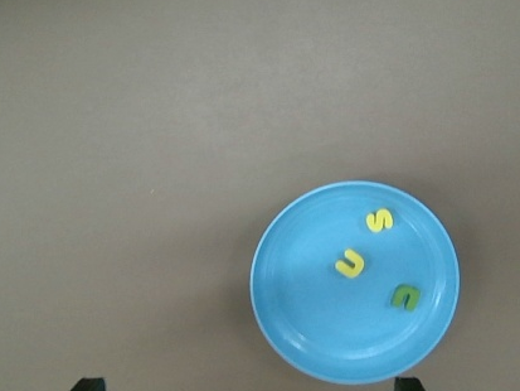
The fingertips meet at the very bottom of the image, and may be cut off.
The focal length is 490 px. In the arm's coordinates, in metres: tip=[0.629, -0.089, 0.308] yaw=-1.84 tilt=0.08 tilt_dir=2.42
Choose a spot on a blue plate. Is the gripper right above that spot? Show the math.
Blue plate: at (358, 323)
Spot straight below the gripper: (282, 219)
Error right in the picture ~ 0.072 m
Error up in the picture ~ -0.109 m
Picture right, in the arm's axes = (cos(yaw), sin(yaw)) = (cos(-1.84), sin(-1.84)) = (-0.266, -0.964)
Picture up, in the arm's axes = (-sin(yaw), cos(yaw)) = (0.964, -0.266)
Move = error right * picture right + error up * picture up = 0.072 * (-0.266, -0.964) + (-0.109) * (0.964, -0.266) = (-0.124, -0.040) m
New position = tip + move = (0.629, -0.089) + (-0.124, -0.040) = (0.505, -0.129) m
Length of the move = sqrt((-0.124)**2 + (-0.040)**2) = 0.130 m
Lined up (within 0.02 m)? 0.130 >= 0.02, so no
